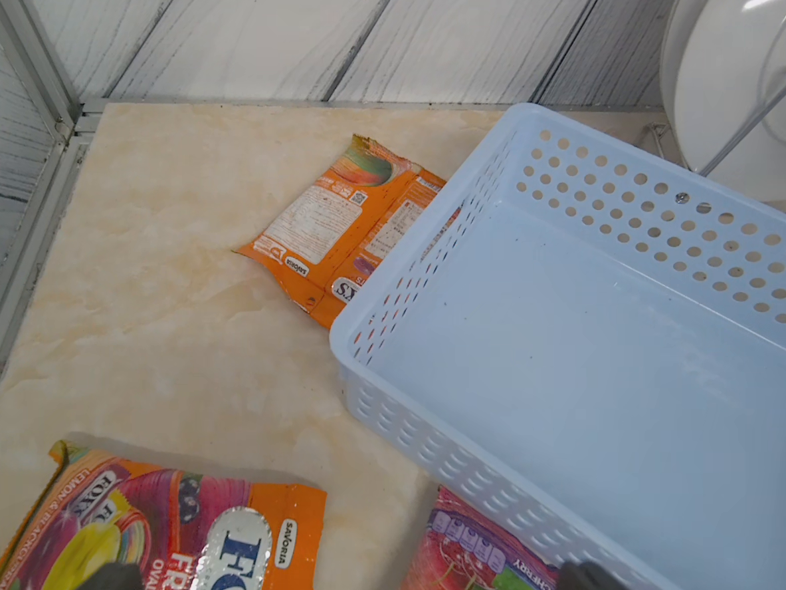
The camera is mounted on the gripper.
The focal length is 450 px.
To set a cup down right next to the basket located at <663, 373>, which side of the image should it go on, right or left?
right

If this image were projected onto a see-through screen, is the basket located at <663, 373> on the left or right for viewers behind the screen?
left

